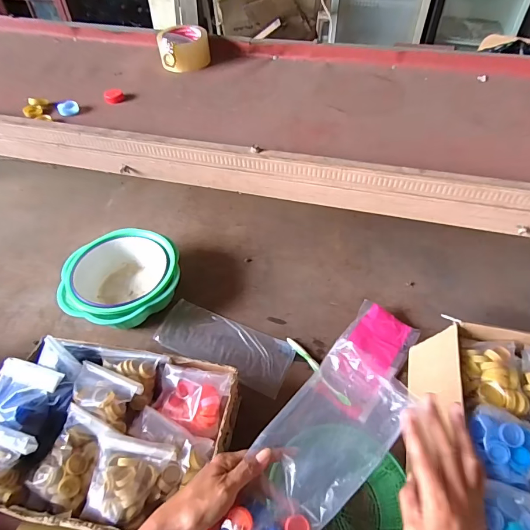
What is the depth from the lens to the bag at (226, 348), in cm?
80.6
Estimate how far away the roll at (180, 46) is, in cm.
76.4
